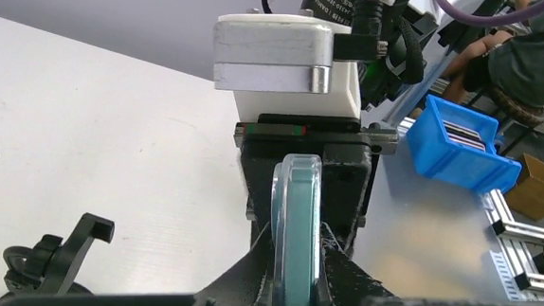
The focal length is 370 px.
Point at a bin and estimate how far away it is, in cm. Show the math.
Location: (461, 153)
Endpoints: (409, 128), (521, 171)
Size in the image = √((521 - 409)² + (171 - 128)²) = 120 px
True size ≈ 26.2 cm
Distance = focal length × true size / size in the image = 370 × 26.2 / 120 = 80.8 cm
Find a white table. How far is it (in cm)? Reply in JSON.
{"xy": [120, 135], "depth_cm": 57.1}
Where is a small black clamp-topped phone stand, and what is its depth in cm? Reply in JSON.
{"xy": [56, 255], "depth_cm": 23.9}
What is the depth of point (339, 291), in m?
0.08
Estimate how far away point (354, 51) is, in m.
0.14
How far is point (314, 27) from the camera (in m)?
0.13
